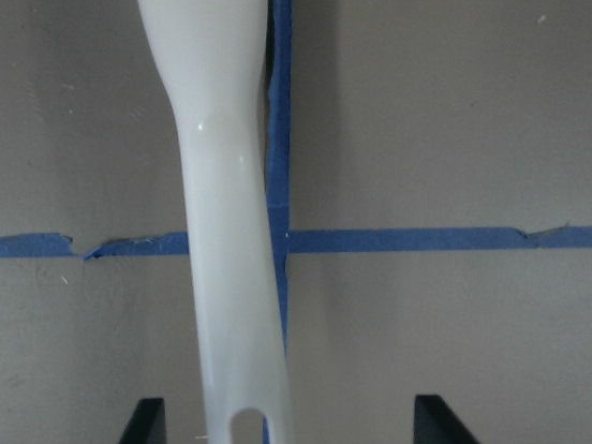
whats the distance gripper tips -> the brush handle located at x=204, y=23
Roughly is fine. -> 5 inches
